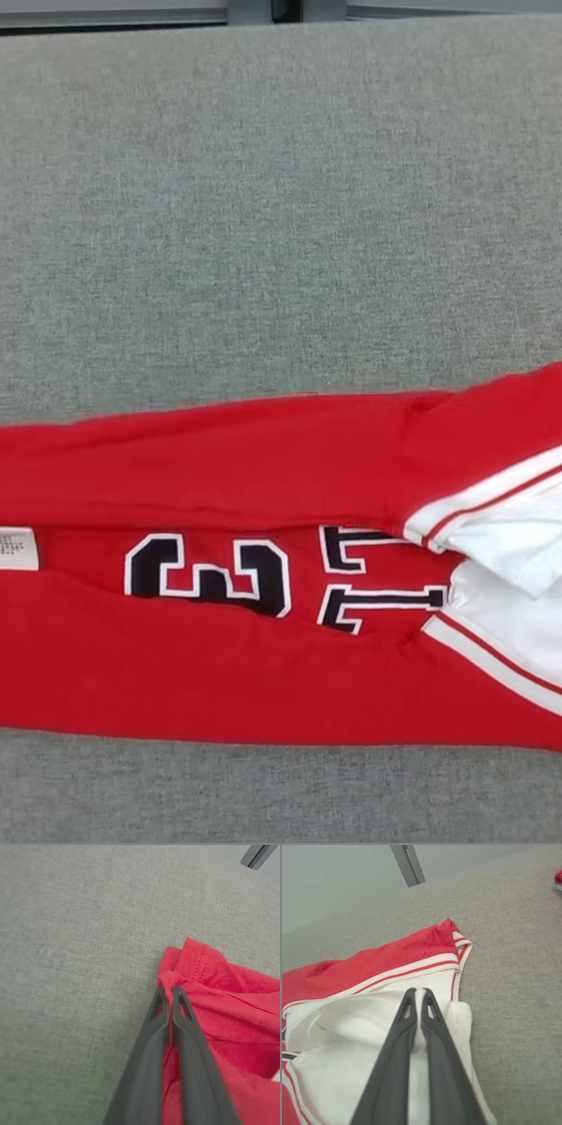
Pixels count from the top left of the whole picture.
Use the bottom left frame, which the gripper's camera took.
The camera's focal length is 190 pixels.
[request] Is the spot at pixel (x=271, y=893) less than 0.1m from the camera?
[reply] nope
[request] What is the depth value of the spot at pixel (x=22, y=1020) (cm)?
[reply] 11cm
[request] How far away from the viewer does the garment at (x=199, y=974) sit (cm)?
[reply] 12cm
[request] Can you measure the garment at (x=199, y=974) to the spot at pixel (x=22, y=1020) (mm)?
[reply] 104mm
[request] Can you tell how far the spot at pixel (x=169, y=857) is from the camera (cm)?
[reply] 20cm
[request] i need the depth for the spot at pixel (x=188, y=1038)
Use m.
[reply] 0.07m
